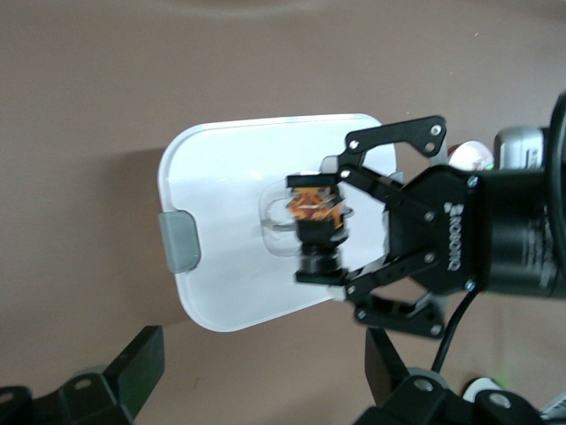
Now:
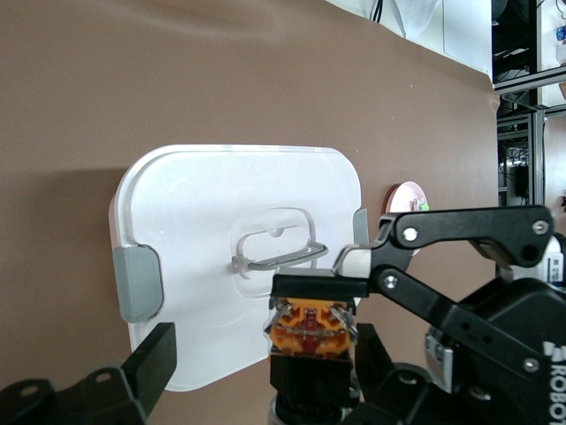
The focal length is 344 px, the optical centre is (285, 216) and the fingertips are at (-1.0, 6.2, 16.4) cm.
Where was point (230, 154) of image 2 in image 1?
[256, 128]
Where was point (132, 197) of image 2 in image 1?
[169, 170]
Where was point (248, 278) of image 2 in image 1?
[278, 239]
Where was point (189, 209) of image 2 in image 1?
[219, 179]
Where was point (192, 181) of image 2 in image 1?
[221, 154]
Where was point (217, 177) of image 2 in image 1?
[244, 149]
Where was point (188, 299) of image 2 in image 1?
[223, 255]
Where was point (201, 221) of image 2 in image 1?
[230, 189]
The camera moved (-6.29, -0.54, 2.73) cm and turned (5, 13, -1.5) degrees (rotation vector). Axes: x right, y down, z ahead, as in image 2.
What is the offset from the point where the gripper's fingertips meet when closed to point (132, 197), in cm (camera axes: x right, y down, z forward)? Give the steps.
Same point in image 1: (169, 170)
Lens distortion: small
Without the rotation = (169, 170) rotated by (-5, -13, 1.5) degrees = (76, 193)
Disparity in x = 76 − 132 = -56 px
Pixels from centre = 76 − 285 = -209 px
Depth = (focal length × move right − pixels from centre × move ahead) / disparity = (344 × (-6.29) − (-209) × 2.73) / (-56) = (-2163.76 − (-570.57)) / (-56) = -1593.19 / (-56) = 28.4 cm
Right of the camera ≈ -12.8 cm
Down from the camera ≈ -1.6 cm
Offset = (right, down, depth) − fingertips = (-12.8, -1.6, 28.4) − (-1.0, 6.2, 16.4) = (-11.8, -7.8, 12.0) cm
If I closed now, would that point be between the fingertips? no
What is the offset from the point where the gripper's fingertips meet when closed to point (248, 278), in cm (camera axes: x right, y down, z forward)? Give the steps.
Same point in image 1: (278, 239)
Lens distortion: small
Without the rotation = (278, 239) rotated by (-5, -13, 1.5) degrees = (197, 269)
Disparity in x = 197 − 248 = -51 px
Pixels from centre = 197 − 285 = -88 px
Depth = (focal length × move right − pixels from centre × move ahead) / disparity = (344 × (-6.29) − (-88) × 2.73) / (-51) = (-2163.76 − (-240.24)) / (-51) = -1923.52 / (-51) = 37.7 cm
Right of the camera = (x − centre x) × depth / focal length = (248 − 285) × 37.7 / 344 = -4.1 cm
Down from the camera = (y − centre y) × depth / focal length = (278 − 216) × 37.7 / 344 = 6.8 cm
Offset = (right, down, depth) − fingertips = (-4.1, 6.8, 37.7) − (-1.0, 6.2, 16.4) = (-3.1, 0.6, 21.3) cm
If I closed now, would that point be between the fingertips? no
